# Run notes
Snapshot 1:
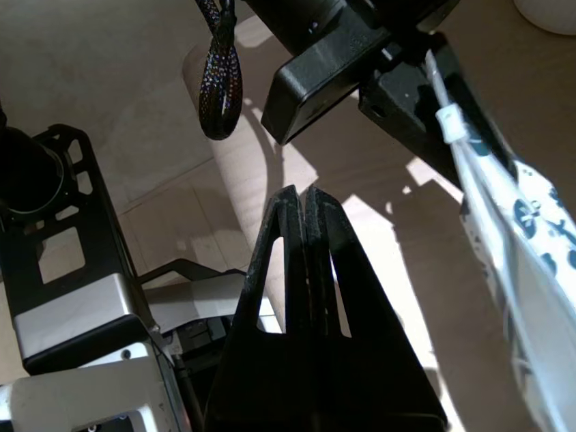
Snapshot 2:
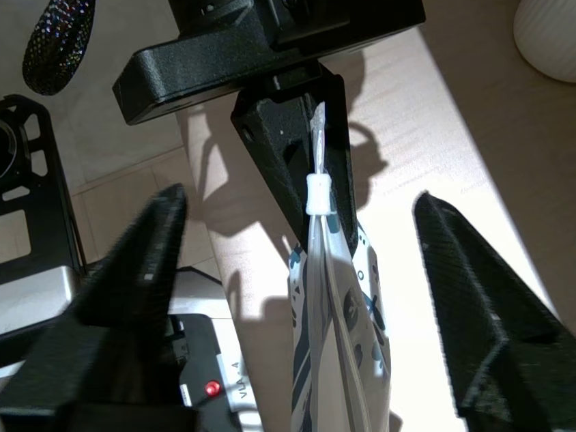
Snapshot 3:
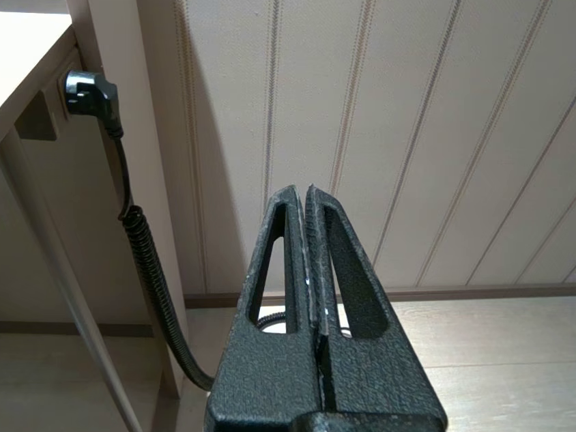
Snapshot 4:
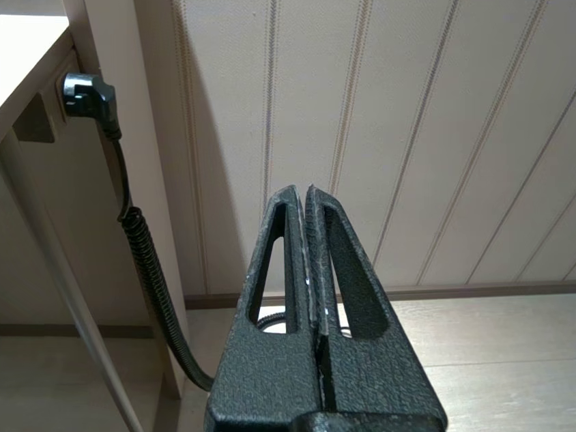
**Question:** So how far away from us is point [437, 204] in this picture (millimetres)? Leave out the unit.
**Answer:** 907

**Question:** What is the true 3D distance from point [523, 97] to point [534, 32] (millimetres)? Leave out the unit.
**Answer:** 114

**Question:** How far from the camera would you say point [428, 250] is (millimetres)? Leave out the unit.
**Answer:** 1029

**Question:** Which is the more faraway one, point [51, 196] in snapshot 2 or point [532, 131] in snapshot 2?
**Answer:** point [51, 196] in snapshot 2

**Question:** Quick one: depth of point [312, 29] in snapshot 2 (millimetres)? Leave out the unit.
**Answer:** 157

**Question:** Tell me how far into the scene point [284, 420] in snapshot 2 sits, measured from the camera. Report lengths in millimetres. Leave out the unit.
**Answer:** 292

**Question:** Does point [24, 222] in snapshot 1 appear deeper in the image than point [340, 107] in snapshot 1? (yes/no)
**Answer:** yes

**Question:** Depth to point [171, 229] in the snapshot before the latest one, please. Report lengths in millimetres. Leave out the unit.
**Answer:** 842

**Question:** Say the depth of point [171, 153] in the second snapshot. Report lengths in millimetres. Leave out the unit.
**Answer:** 1215

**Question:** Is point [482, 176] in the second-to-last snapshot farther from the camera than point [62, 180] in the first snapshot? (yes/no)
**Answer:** yes

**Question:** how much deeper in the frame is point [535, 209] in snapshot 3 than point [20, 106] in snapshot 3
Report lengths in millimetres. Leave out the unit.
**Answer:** 665

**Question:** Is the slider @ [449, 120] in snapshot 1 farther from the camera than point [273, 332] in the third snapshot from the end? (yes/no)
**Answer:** no

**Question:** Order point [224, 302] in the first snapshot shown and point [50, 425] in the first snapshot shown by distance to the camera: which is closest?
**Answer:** point [50, 425] in the first snapshot shown

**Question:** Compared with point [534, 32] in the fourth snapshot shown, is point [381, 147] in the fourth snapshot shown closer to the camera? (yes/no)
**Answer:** no

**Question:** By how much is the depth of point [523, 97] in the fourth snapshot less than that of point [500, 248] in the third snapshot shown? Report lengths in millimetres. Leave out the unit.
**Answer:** 305

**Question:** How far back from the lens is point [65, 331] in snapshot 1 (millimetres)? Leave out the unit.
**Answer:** 488

